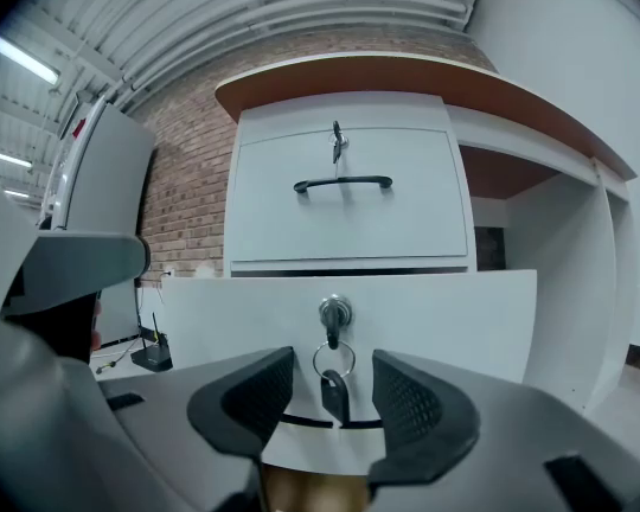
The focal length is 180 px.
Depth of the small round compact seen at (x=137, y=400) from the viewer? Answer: I don't see the small round compact anywhere in the frame.
Which lies at a shorter distance from the camera: the spot at pixel (x=313, y=174) or the silver lock seen at (x=333, y=311)? Answer: The silver lock seen at (x=333, y=311) sits closer.
